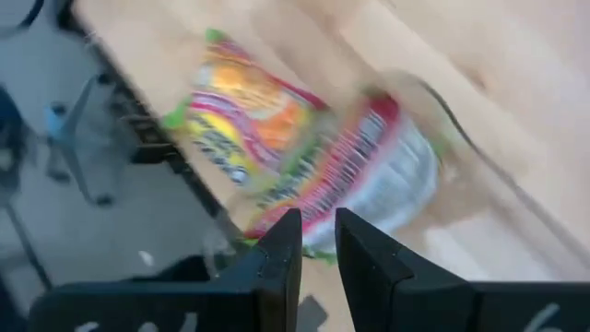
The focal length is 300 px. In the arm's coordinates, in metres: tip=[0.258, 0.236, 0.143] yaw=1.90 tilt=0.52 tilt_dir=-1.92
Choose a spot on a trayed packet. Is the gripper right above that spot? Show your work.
Trayed packet: pixel (370, 175)
Spot straight below the gripper: (360, 195)
Offset right in the image: about 0.005 m
Offset up in the image: about 0.011 m
Image right, in the arm's axes = (cos(yaw), sin(yaw)) = (cos(1.90), sin(1.90)) = (-0.323, 0.946)
Image up, in the arm's axes = (-sin(yaw), cos(yaw)) = (-0.946, -0.323)
Move = offset right * image right + offset up * image up = 0.005 * (-0.323, 0.946) + 0.011 * (-0.946, -0.323) = (-0.012, 0.001) m
New position = tip + move = (0.258, 0.236) + (-0.012, 0.001) = (0.246, 0.237) m
Length of the move = sqrt((-0.012)^2 + 0.001^2) = 0.012 m
Lined up (within 0.02 m)? 0.012 < 0.02, so yes
